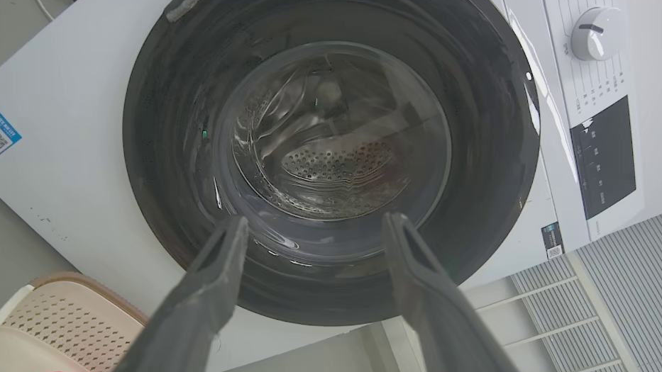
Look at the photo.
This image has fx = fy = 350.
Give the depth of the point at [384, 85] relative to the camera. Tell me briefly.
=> I'd estimate 43.7 centimetres.
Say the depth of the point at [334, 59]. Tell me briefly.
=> Roughly 42.2 centimetres.
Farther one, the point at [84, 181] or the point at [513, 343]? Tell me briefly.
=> The point at [513, 343] is further.
